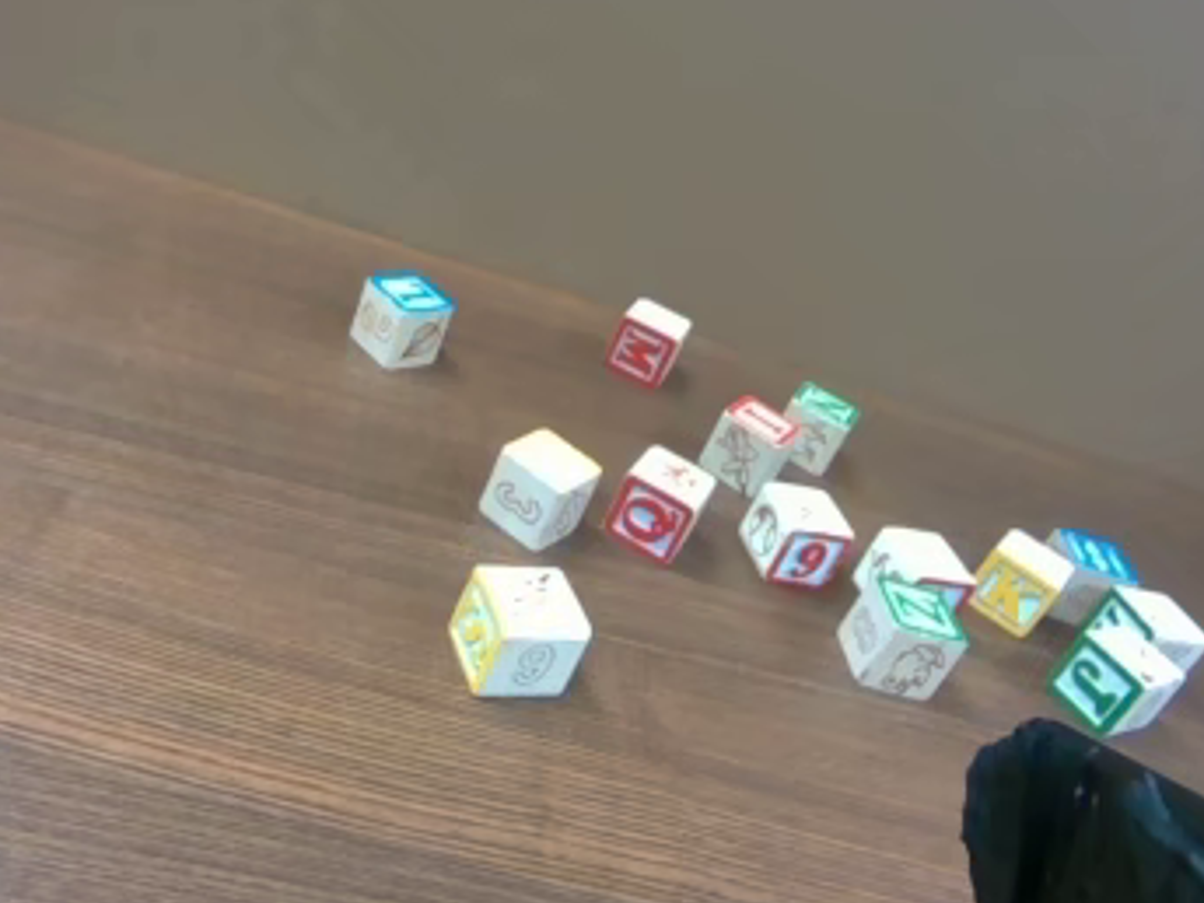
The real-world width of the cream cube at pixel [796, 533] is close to 4 cm.
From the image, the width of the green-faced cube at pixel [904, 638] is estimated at 4 cm.
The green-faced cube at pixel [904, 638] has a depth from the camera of 41 cm.
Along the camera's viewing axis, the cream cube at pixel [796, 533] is 44 cm out.
